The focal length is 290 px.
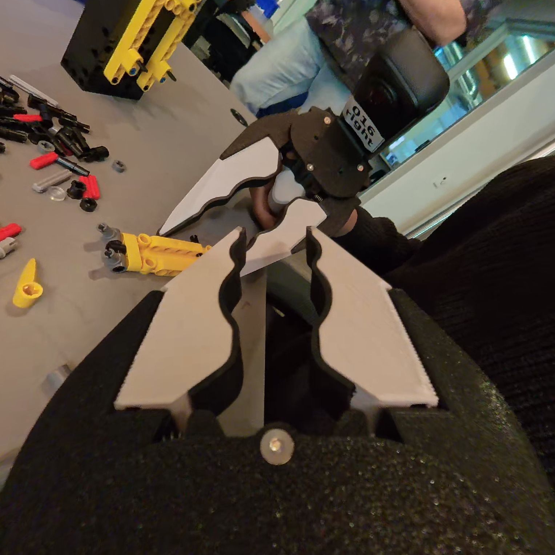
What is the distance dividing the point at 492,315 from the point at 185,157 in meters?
0.270

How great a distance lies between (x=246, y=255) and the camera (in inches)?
7.48

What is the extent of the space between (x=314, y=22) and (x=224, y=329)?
1.157 metres

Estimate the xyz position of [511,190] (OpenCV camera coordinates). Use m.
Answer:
(0.203, -0.077, 0.249)

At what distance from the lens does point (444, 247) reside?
28.0 centimetres

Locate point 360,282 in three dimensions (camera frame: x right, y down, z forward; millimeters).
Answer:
(28, 1, 98)

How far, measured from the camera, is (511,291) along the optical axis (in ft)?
0.632

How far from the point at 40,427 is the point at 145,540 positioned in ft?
0.110

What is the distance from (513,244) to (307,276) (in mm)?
295

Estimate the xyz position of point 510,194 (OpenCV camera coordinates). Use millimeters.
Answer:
(201, -73, 248)

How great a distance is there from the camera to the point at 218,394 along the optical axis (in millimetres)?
72

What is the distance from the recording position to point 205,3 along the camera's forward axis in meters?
1.676

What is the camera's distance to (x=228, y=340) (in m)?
0.078

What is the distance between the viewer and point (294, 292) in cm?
45.1

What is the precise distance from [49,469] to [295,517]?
0.144 ft

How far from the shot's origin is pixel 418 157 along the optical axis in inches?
106.63

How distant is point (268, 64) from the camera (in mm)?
974
